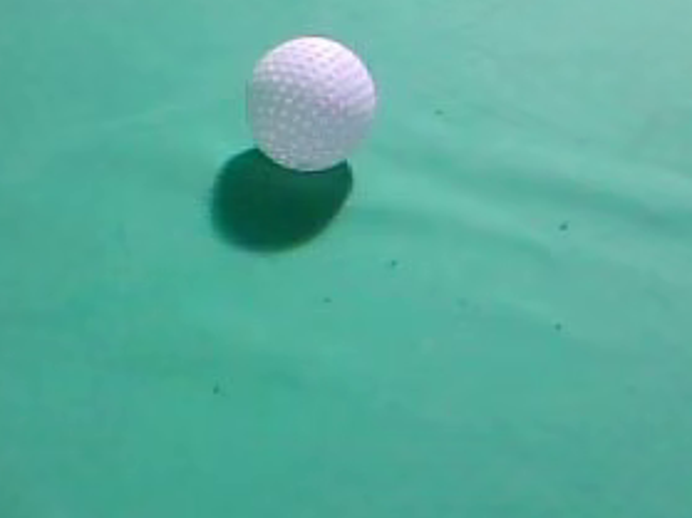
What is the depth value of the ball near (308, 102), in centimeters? About 36.2 centimeters.
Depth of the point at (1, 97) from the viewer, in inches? It's about 16.2 inches away.
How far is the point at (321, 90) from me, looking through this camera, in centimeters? The point at (321, 90) sits about 36.2 centimeters away.
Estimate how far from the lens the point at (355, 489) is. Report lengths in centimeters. 30.3 centimeters or so.
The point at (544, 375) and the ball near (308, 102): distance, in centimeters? 10.4 centimeters
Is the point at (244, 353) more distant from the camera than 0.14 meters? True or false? True
